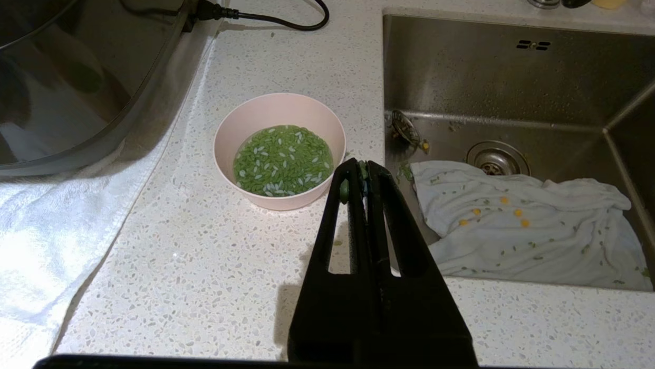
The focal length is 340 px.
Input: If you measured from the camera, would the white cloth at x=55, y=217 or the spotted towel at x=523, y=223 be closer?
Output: The white cloth is closest.
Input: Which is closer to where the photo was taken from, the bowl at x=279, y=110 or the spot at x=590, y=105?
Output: That would be the bowl at x=279, y=110.
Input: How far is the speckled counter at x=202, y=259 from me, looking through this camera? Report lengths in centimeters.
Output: Its depth is about 31.8 centimetres.
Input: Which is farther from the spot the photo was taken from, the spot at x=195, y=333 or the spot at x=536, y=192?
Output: It would be the spot at x=536, y=192.
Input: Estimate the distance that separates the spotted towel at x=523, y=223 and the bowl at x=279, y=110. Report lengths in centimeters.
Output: Somewhere around 43.8 centimetres.
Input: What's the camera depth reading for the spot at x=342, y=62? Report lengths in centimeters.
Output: Roughly 43.1 centimetres from the viewpoint.
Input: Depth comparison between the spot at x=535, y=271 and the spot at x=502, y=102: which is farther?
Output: The spot at x=502, y=102, it's more distant.
